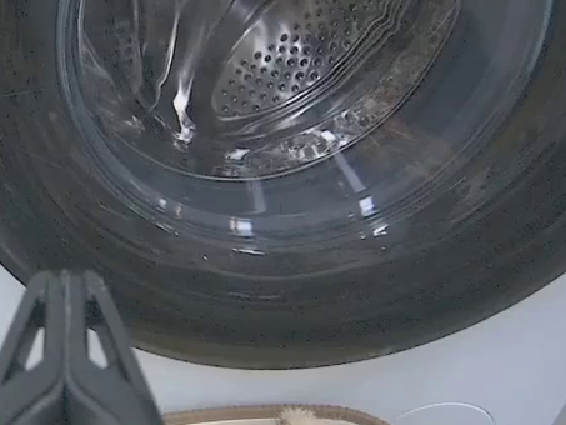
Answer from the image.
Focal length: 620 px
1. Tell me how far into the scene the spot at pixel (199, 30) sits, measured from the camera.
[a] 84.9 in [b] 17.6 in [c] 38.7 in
[b] 17.6 in
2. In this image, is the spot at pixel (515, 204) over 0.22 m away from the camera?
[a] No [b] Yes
[b] Yes
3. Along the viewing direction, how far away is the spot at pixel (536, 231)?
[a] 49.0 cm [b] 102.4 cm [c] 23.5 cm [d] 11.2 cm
[a] 49.0 cm
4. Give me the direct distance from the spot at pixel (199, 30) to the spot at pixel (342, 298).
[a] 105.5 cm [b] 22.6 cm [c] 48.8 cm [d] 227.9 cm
[b] 22.6 cm
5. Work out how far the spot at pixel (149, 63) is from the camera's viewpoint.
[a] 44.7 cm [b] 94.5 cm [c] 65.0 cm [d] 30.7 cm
[a] 44.7 cm
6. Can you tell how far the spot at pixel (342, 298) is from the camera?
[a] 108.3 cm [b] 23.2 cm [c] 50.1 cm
[c] 50.1 cm
